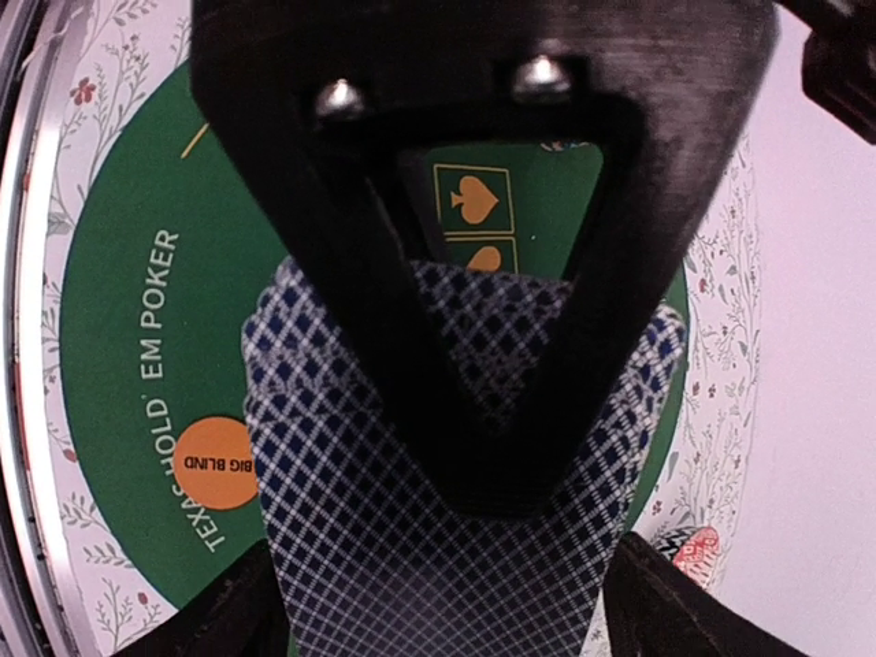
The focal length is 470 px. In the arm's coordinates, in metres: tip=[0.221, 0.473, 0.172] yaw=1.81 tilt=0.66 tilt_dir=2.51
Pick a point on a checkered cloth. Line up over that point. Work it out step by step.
Checkered cloth: pixel (388, 575)
Where the gripper would land: (289, 423)
Error right in the image ≈ -0.018 m, after correcting for the viewing angle (in raw pixels, the point is right of the landing spot)
Error up in the image ≈ 0.010 m, after correcting for the viewing angle (in raw pixels, the point is below the landing spot)
Image right, in the arm's axes = (cos(yaw), sin(yaw)) = (cos(1.81), sin(1.81)) = (-0.237, 0.972)
Image up, in the arm's axes = (-sin(yaw), cos(yaw)) = (-0.972, -0.237)
Move = error right × image right + error up × image up = -0.018 × (-0.237, 0.972) + 0.010 × (-0.972, -0.237) = (-0.005, -0.020) m
New position = tip + move = (0.221, 0.473) + (-0.005, -0.020) = (0.216, 0.453) m
Length of the move = √((-0.005)² + (-0.020)²) = 0.021 m
Lined up before the move (within 0.02 m)? 0.021 ≥ 0.02, so no
